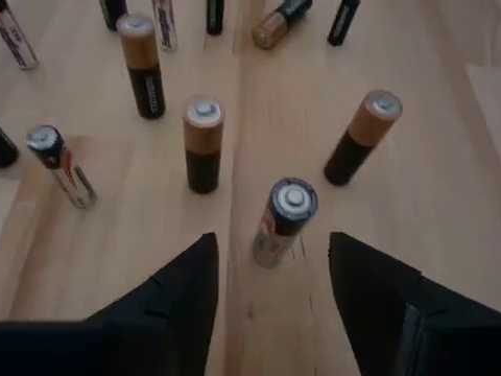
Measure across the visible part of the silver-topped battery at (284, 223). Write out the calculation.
Actual size ≈ 1.3 cm
Endpoints: (262, 216), (302, 230)
Size in pixels = √((302 − 262)² + (230 − 216)²) = 42 px
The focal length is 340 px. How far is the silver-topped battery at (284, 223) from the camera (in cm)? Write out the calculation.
Distance from the camera = focal length × actual size ÷ size in pixels = 340 × 1.3 ÷ 42 = 10.5 cm
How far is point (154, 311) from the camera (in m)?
0.061
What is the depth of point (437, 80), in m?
0.202
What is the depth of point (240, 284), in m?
0.136
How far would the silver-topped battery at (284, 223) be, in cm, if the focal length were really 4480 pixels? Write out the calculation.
Distance from the camera = focal length × actual size ÷ size in pixels = 4480 × 1.3 ÷ 42 = 138.7 cm
